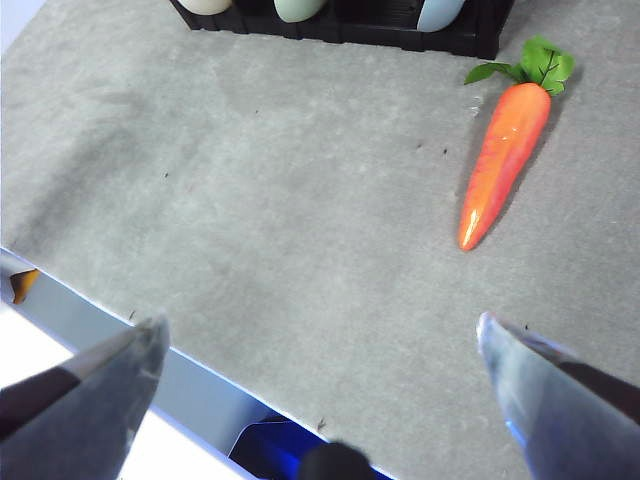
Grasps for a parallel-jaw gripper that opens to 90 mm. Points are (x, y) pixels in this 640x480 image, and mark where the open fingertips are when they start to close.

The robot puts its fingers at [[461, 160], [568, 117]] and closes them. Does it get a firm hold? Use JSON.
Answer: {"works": true}

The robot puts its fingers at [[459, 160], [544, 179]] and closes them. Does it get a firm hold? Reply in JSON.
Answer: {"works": true}

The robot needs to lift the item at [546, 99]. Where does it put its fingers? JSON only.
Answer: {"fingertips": [[463, 166], [532, 184]]}

